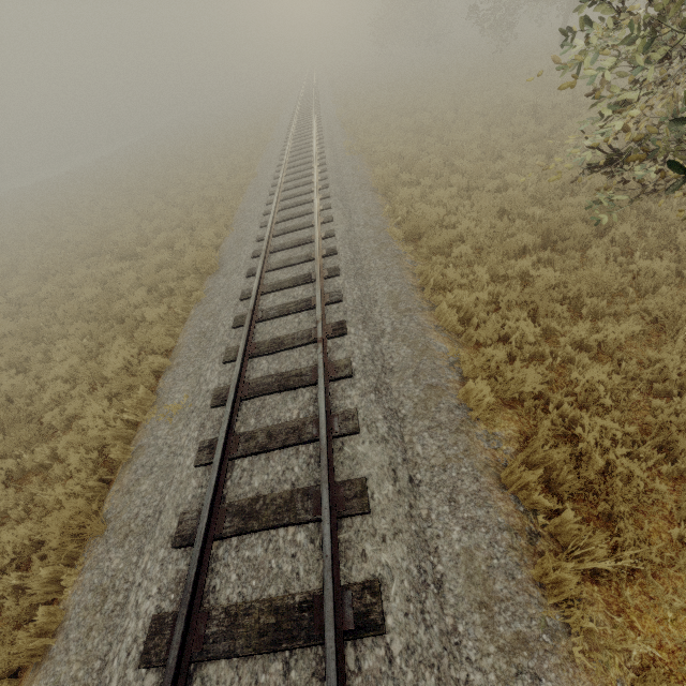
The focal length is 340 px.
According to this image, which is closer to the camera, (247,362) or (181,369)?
(247,362)

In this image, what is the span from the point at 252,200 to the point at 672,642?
52.3 ft

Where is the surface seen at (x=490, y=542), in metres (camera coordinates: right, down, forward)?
(1.55, 2.11, 3.62)

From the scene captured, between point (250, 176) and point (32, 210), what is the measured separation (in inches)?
893

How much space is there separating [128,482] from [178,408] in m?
1.38

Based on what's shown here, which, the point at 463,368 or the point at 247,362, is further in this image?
the point at 247,362

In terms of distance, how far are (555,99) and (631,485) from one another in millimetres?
17183

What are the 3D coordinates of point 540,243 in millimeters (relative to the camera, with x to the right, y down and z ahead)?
(4538, -2275, 7871)

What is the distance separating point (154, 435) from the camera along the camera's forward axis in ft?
19.5

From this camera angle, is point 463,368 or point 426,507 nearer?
point 426,507

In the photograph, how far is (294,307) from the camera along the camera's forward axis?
7.43 meters

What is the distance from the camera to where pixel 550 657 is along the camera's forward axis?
2938 millimetres

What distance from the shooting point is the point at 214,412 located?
5789mm

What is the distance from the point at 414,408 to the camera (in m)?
5.05

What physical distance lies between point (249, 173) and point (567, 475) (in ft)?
63.0

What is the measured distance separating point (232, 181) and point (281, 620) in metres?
18.9

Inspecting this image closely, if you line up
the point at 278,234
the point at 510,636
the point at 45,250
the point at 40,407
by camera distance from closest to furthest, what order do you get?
the point at 510,636, the point at 40,407, the point at 278,234, the point at 45,250

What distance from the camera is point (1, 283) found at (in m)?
14.8

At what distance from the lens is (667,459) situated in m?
4.23

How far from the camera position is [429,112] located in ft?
63.7

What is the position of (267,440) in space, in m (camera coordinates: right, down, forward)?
(-1.11, 1.42, 5.03)

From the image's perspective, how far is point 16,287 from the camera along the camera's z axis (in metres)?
13.3

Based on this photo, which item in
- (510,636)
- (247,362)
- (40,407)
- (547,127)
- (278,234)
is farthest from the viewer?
(547,127)
